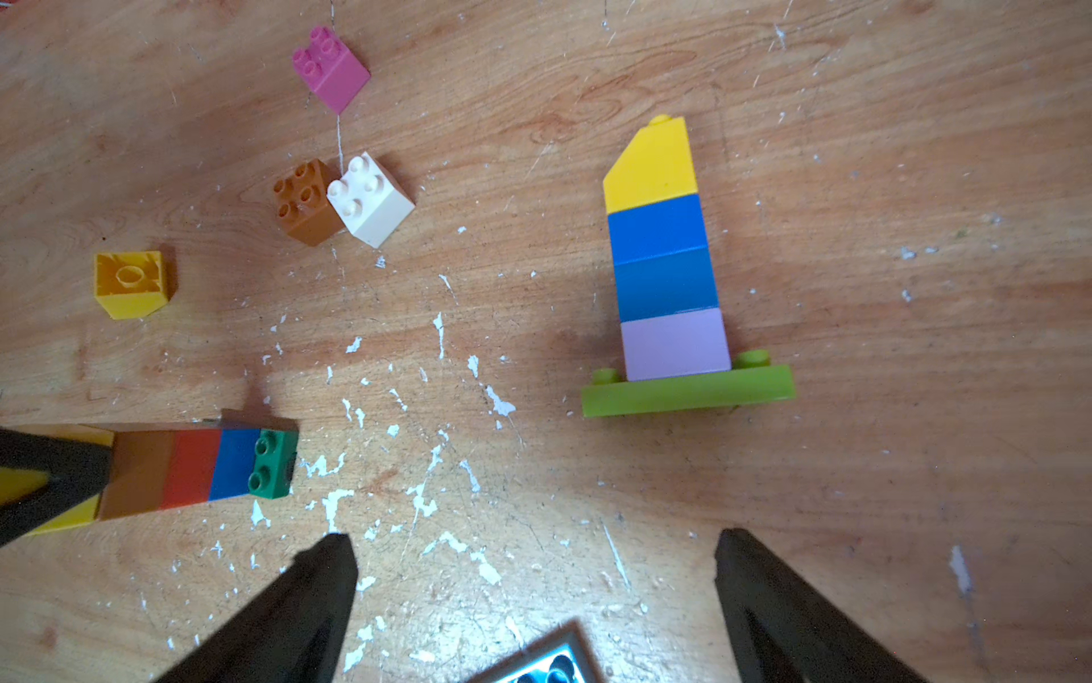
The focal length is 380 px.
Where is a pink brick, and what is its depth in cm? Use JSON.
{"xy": [331, 72], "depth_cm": 22.6}
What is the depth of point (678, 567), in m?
0.142
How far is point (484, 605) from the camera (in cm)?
16.1
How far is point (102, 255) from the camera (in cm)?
24.9
